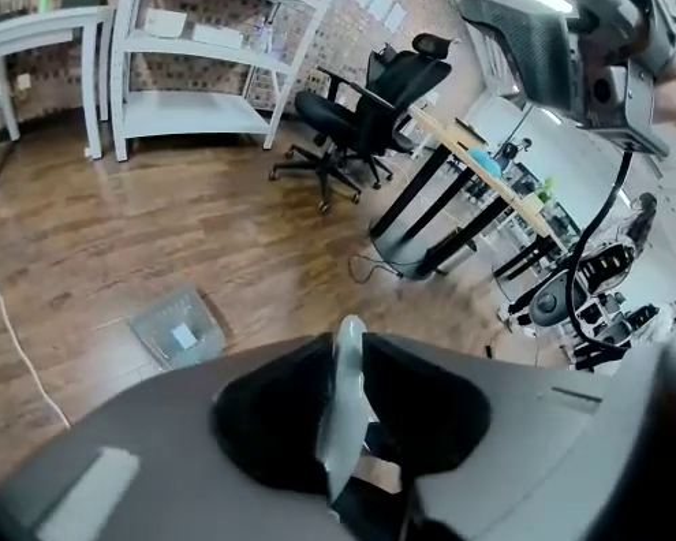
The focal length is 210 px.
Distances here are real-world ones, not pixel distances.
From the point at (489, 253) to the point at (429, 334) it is 1.890 meters.
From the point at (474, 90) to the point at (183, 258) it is 6.037 meters.
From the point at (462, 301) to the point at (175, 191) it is 1.844 meters.
